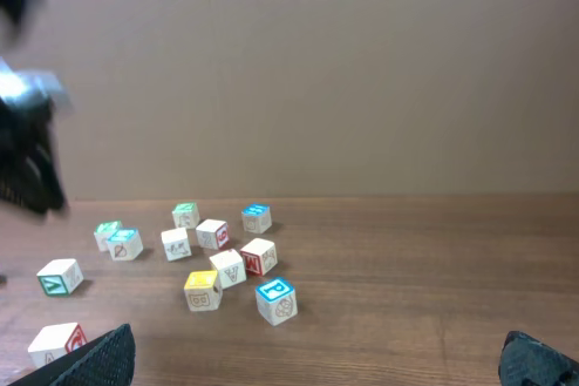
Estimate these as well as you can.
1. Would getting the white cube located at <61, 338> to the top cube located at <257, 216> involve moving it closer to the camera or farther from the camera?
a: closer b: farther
b
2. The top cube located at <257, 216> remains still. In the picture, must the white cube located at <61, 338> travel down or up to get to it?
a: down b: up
b
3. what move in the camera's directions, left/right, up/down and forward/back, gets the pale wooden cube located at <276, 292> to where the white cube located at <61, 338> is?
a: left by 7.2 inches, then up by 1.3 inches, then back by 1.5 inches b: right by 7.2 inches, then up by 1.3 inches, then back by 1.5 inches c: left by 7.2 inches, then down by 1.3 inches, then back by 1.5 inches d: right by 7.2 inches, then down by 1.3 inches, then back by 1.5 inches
c
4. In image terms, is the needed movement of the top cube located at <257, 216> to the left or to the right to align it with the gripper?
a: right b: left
a
